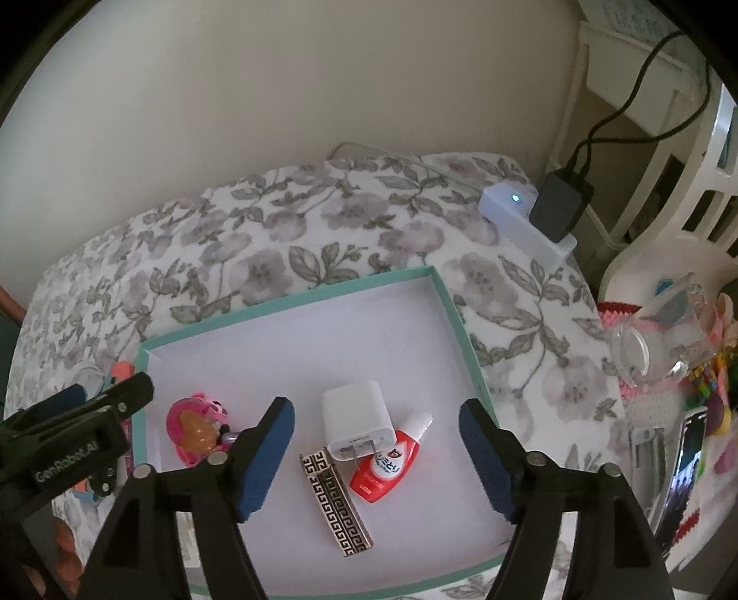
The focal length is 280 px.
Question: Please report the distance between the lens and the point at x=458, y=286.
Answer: 9.8 in

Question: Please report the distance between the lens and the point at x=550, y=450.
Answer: 6.9 in

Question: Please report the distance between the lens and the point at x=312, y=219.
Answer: 11.8 in

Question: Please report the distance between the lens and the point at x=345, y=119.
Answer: 13.2 in

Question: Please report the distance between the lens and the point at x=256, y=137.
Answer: 13.4 in

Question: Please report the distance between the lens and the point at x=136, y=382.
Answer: 4.5 in

